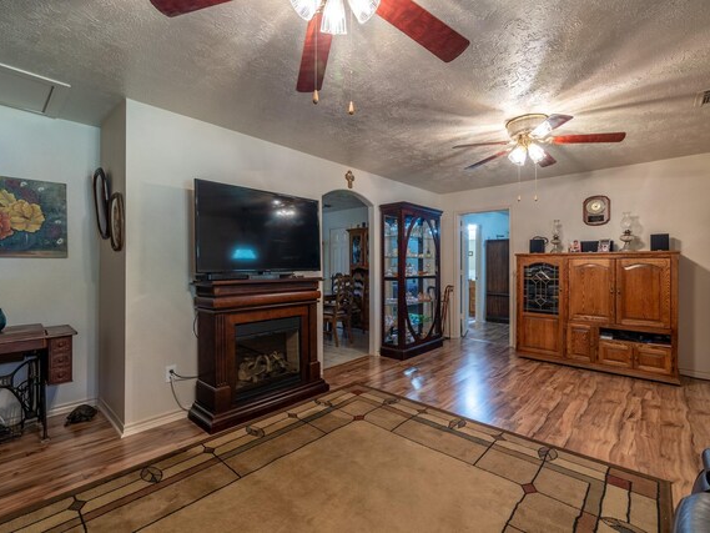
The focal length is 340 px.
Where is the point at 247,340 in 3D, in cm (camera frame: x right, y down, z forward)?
(-92, 63, 290)

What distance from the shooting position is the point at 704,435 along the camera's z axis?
2.58m

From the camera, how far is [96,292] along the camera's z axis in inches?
119

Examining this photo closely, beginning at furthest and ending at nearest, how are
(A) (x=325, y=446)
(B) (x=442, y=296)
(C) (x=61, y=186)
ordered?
(B) (x=442, y=296), (C) (x=61, y=186), (A) (x=325, y=446)

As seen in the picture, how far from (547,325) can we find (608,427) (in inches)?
77.8

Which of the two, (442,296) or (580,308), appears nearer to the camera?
(580,308)

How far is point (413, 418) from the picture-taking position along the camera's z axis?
2.80 metres

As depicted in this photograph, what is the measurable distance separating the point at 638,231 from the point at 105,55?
219 inches

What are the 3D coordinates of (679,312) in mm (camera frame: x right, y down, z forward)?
(3798, 542, 4022)

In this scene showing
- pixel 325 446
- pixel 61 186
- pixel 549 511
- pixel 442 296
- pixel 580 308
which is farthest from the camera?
pixel 442 296

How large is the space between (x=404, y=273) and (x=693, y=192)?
3.42m

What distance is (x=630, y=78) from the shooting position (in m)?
2.26

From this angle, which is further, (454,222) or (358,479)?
(454,222)

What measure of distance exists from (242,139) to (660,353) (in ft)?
16.1

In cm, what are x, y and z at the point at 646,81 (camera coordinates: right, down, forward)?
(196, -124, 230)

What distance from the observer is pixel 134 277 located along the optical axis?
2550mm

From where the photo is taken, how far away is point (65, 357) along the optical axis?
2529 mm

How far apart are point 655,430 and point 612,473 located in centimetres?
95

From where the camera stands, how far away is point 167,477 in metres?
2.02

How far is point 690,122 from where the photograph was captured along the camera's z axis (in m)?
3.01

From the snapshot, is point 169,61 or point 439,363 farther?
point 439,363

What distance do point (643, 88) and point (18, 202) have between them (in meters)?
4.73

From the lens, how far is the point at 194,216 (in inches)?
109
